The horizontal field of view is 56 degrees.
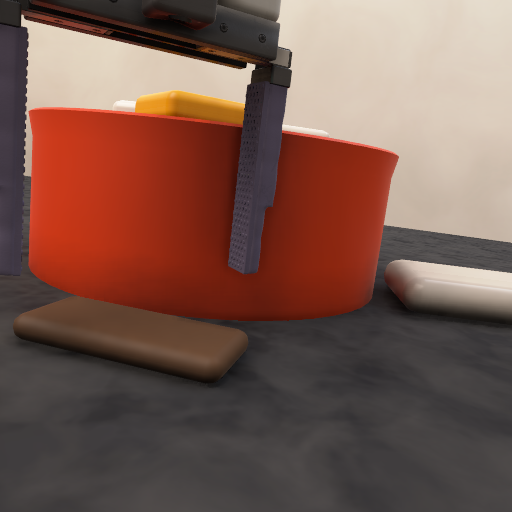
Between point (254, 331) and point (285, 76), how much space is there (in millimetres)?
171

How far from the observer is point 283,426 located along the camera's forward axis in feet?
0.72

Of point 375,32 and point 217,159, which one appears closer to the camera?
point 217,159

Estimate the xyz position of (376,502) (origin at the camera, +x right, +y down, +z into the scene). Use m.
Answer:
(0.044, 0.089, 0.174)

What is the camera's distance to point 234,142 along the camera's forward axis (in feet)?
1.09

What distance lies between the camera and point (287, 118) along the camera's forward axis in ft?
5.40

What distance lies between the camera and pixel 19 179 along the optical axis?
0.23 m

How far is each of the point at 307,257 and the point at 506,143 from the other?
1.37 meters

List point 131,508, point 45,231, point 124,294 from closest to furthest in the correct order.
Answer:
point 131,508 → point 124,294 → point 45,231

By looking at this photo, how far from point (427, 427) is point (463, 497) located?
0.168ft

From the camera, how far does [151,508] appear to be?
0.518 ft

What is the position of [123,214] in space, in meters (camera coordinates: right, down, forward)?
(-0.097, -0.030, 0.350)

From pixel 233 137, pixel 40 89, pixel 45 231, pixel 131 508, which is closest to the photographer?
pixel 131 508

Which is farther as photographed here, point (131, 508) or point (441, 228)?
point (441, 228)

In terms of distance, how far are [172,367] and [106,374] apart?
3.4 cm

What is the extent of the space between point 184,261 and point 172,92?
0.14m

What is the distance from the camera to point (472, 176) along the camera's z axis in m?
1.52

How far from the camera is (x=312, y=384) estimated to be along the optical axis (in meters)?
0.27

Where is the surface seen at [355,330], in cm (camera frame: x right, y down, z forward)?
(7.7, 5.8, 37.0)

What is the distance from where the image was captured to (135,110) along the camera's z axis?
17.40 inches

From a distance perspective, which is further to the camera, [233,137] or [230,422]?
[233,137]

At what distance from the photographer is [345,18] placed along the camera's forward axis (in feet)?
5.09

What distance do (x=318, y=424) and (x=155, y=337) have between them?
100mm
